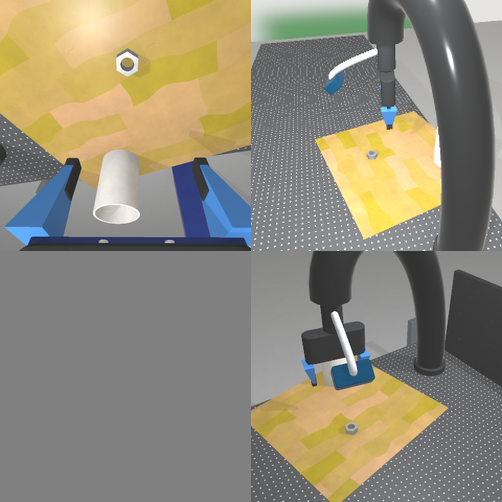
Input: Camera-to-mug near (118, 188) range? (Unit: mm) No need to be exact. Digits only.
Output: 252
Input: Camera-to-spot at pixel (231, 135) range? (Unit: mm) No need to be exact. Digits only.
Output: 279
Input: Camera-to-nut near (125, 69) range? (Unit: mm) No need to be exact. Digits only.
Output: 206
Input: Camera-to-spot at pixel (21, 141) range? (Unit: mm) No need to be exact. Digits only.
Output: 310
Input: Camera-to-spot at pixel (138, 8) range? (Unit: mm) No need to be exact. Digits only.
Output: 172
Input: Camera-to-spot at pixel (193, 30) range? (Unit: mm) No need to be exact. Digits only.
Output: 181
Input: Next, the distance between the mug near (118, 188) and the spot at pixel (21, 141). (Unit: mm) No need to be exact. Digits only.
Output: 199
